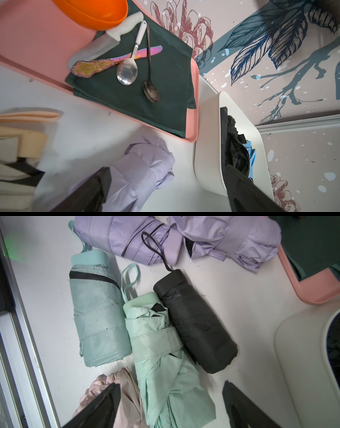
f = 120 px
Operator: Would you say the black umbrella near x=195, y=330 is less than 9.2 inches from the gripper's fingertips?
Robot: Yes.
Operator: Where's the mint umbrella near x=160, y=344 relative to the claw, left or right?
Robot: Left.
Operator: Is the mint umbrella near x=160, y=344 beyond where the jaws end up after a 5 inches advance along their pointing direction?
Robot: No.
